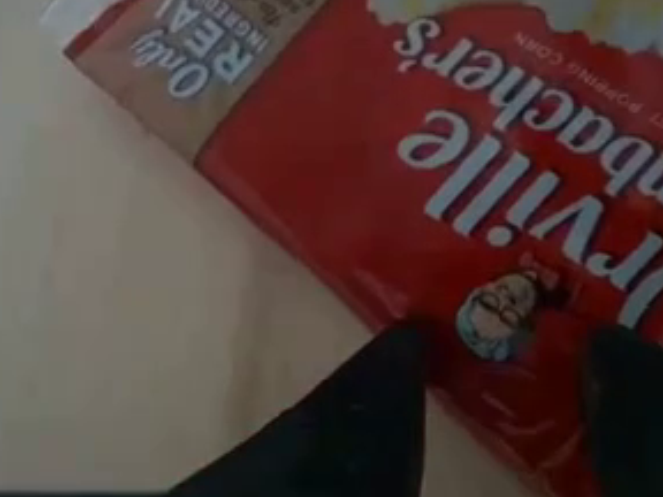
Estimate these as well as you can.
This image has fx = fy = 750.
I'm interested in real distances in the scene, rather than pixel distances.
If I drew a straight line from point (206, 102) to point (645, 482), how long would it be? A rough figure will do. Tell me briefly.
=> Estimated: 8 centimetres.
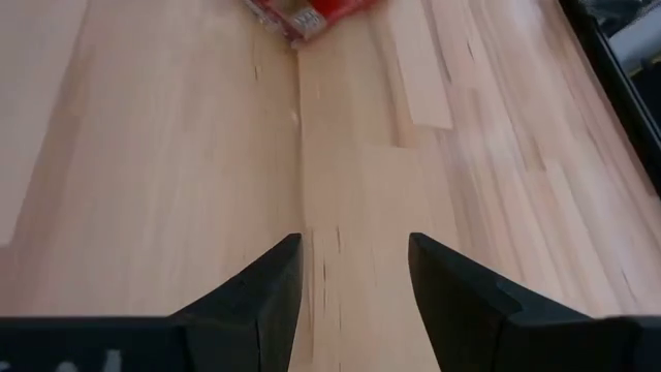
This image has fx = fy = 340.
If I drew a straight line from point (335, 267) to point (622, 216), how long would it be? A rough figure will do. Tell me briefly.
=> Estimated: 30 centimetres.
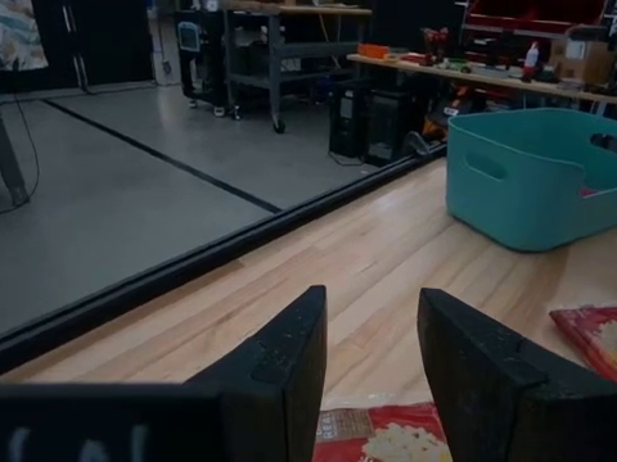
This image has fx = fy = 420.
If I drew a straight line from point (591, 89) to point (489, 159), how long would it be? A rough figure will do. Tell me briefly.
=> Estimated: 217 centimetres.
